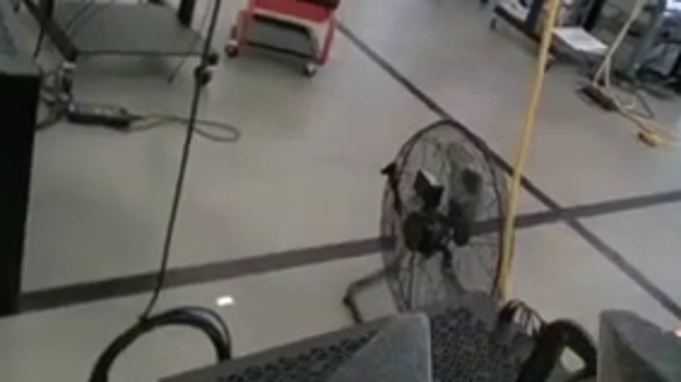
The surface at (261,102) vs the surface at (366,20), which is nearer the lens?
the surface at (261,102)
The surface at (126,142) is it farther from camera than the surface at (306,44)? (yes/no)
no
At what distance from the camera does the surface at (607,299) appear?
about 2.53m
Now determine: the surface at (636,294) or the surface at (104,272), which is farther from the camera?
the surface at (636,294)
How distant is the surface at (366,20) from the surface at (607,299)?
about 2.18m
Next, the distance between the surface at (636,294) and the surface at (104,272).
about 1.74m
